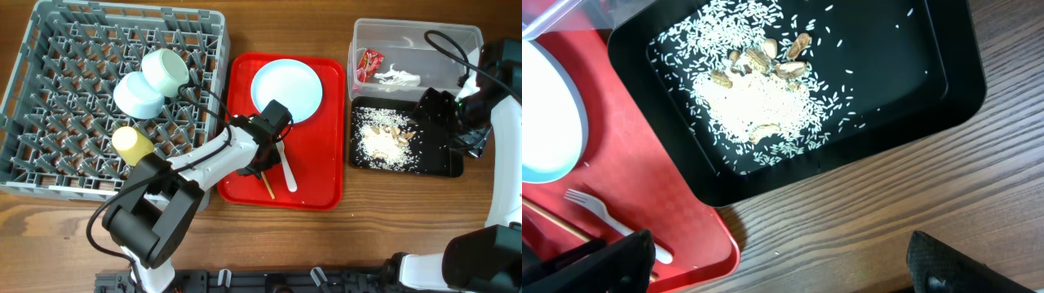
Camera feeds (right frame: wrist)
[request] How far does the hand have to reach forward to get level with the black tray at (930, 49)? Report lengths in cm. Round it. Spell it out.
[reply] Seventeen centimetres
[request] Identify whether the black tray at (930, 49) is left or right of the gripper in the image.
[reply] Right
